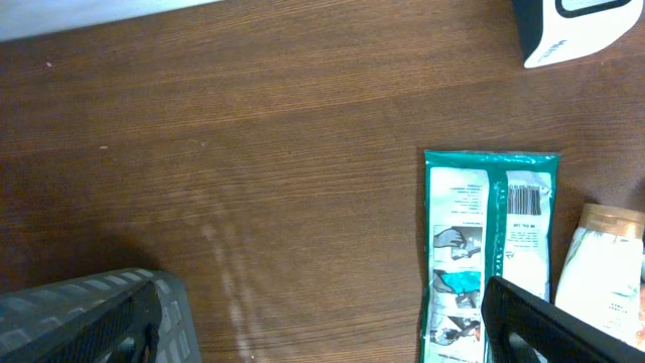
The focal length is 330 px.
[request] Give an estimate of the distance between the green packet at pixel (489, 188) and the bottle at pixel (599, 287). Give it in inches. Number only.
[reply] 5.5
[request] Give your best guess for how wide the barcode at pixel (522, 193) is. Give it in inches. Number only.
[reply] 1.3
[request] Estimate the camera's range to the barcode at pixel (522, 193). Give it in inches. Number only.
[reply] 13.6
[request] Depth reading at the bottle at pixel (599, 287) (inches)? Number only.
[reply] 12.5
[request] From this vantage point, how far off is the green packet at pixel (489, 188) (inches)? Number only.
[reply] 13.6
